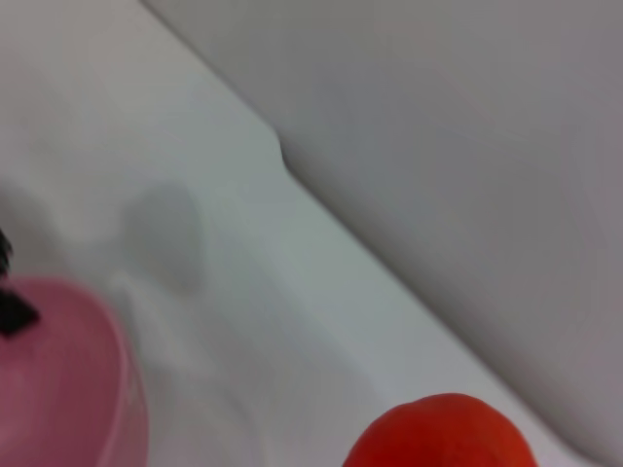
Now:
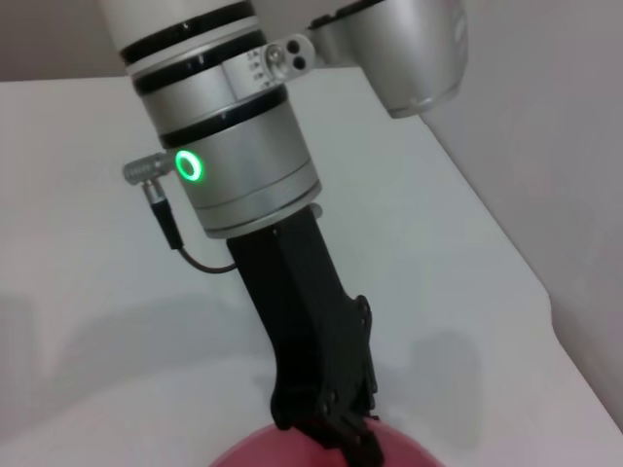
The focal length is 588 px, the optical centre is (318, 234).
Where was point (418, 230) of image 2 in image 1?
[136, 116]
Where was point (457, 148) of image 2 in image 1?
[163, 21]
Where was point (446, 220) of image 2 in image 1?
[166, 99]
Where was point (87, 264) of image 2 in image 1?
out of view
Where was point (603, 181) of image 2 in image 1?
[279, 14]
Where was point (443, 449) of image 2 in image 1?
[189, 320]
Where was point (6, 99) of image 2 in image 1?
out of view
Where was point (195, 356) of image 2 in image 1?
out of view
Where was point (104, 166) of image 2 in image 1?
out of view
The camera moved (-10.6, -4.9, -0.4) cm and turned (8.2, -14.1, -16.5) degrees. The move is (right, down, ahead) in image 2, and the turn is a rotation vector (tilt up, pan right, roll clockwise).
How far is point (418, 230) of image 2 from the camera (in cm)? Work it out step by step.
Same point in image 1: (136, 116)
Lens distortion: small
Corrected for the turn = (136, 116) rotated by (-8.2, 14.1, 16.5) degrees = (313, 180)
Disparity in x = 313 - 418 = -105 px
Pixels from centre = 313 - 318 = -5 px
Depth = (focal length * move right - pixels from centre * move ahead) / disparity = (588 * (-10.6) - (-5) * (-0.4)) / (-105) = (-6232.8 - 2) / (-105) = -6234.8 / (-105) = 59.4 cm
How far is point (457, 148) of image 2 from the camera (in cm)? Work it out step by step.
Same point in image 1: (163, 21)
Lens distortion: small
Corrected for the turn = (163, 21) rotated by (-8.2, 14.1, 16.5) degrees = (363, 102)
Disparity in x = 363 - 457 = -94 px
Pixels from centre = 363 - 318 = 45 px
Depth = (focal length * move right - pixels from centre * move ahead) / disparity = (588 * (-10.6) - 45 * (-0.4)) / (-94) = (-6232.8 - (-18)) / (-94) = -6214.8 / (-94) = 66.1 cm
